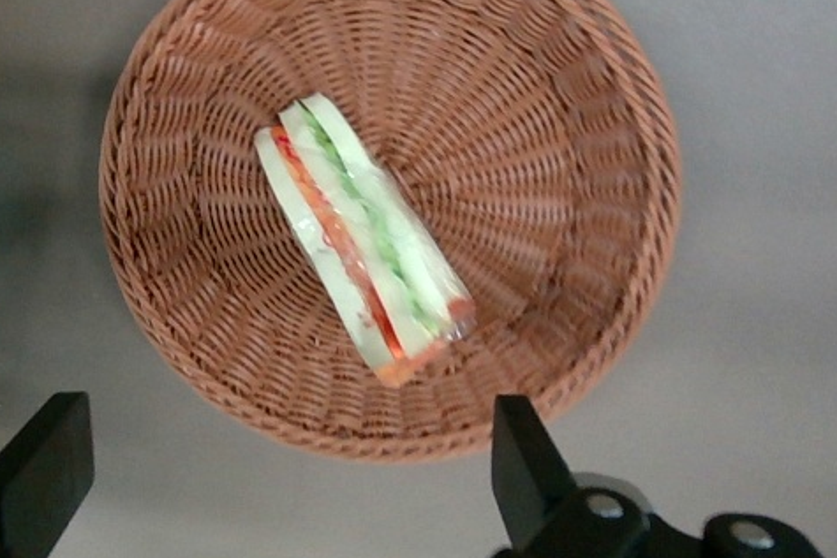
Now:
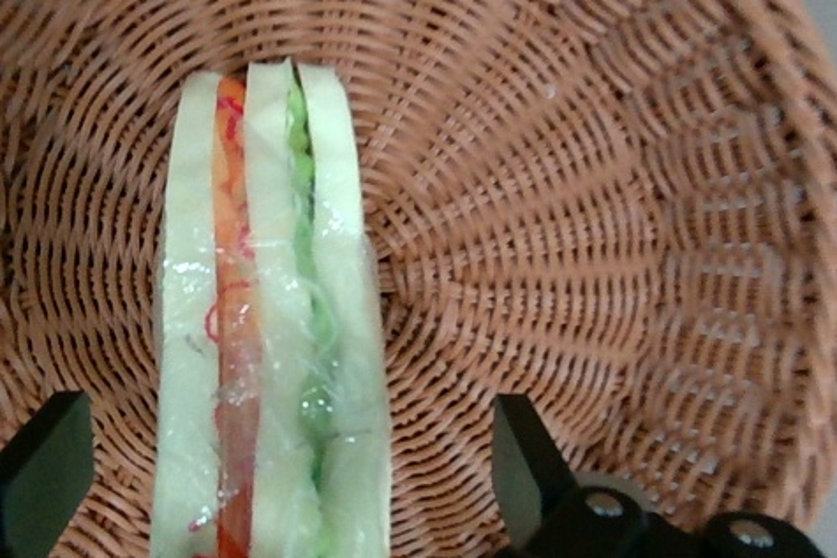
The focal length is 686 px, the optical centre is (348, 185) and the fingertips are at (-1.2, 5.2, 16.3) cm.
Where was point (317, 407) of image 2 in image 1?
[384, 247]
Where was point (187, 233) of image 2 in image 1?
[296, 208]
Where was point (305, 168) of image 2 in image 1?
[331, 150]
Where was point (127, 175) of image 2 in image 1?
[250, 156]
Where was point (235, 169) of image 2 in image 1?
[300, 169]
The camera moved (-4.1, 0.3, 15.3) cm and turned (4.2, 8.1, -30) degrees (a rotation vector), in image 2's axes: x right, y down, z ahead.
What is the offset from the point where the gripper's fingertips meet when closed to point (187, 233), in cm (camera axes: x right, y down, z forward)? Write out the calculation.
Same point in image 1: (296, 208)
Lens distortion: small, but the point shifts too little to triangulate reliably
Depth ≈ 16.4 cm
Right of the camera = (x − centre x) × depth / focal length = (187 − 348) × 16.4 / 686 = -3.8 cm
Down from the camera = (y − centre y) × depth / focal length = (233 − 185) × 16.4 / 686 = 1.1 cm
Offset = (right, down, depth) − fingertips = (-3.8, 1.1, 16.4) − (-1.2, 5.2, 16.3) = (-2.6, -4.1, 0.1) cm
Would the fingertips close on that exact spot? no
